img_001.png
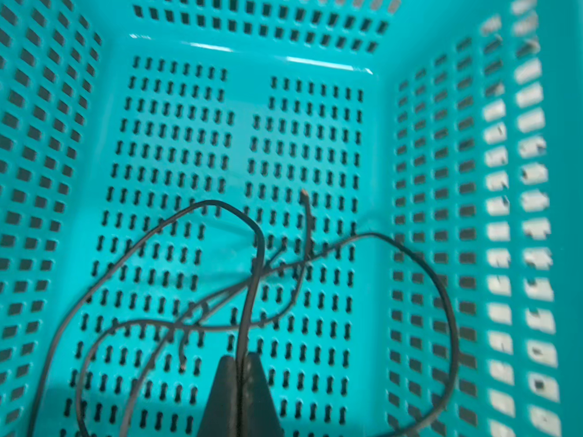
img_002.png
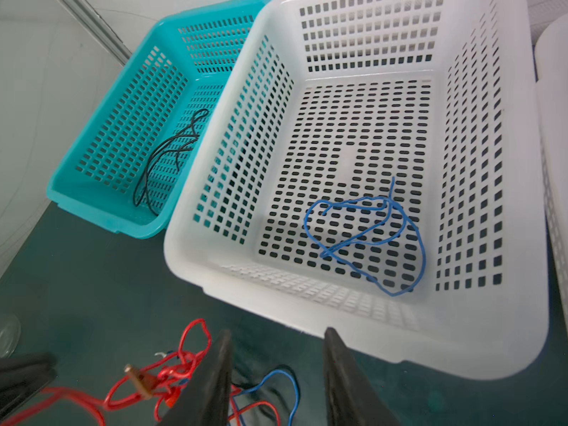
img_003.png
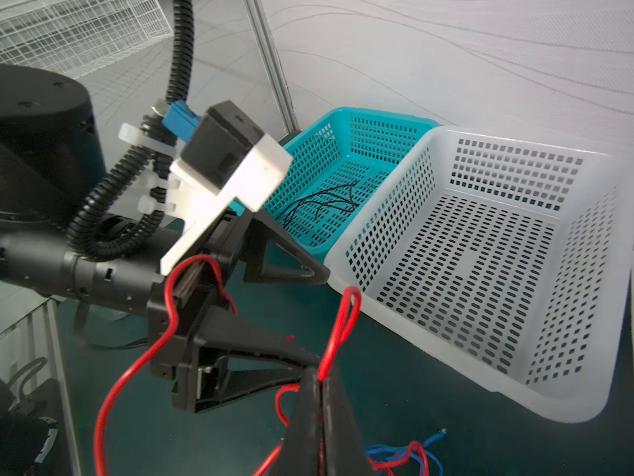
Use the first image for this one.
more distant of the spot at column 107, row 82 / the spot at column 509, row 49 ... The spot at column 107, row 82
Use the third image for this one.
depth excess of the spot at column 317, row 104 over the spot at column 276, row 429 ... 398mm
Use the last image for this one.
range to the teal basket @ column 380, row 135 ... 573mm
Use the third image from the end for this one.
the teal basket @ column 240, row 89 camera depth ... 203mm
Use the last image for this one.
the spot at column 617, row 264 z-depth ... 246mm
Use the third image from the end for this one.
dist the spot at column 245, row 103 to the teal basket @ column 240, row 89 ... 10mm
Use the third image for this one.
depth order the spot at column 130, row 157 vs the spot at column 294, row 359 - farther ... The spot at column 294, row 359
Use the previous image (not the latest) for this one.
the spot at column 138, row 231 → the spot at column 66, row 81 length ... 543mm
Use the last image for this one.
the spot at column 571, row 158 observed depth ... 359mm
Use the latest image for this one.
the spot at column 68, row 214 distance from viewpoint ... 145mm
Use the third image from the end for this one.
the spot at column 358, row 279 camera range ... 203mm
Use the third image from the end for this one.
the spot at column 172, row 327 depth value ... 171mm
